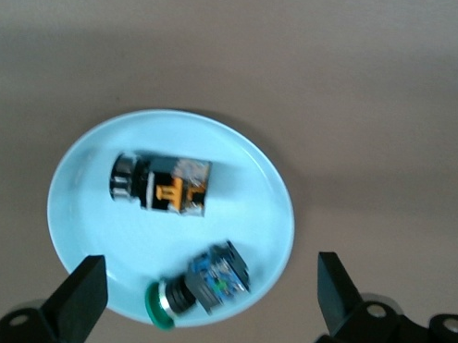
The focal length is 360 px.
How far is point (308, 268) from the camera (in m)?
0.303
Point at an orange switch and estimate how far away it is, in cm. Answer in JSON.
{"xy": [165, 184], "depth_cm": 23.9}
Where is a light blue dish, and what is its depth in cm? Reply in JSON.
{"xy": [253, 177], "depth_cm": 27.3}
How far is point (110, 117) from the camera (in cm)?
26.8
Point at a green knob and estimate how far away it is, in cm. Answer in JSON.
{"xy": [206, 284], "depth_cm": 27.1}
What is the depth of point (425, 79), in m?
0.254
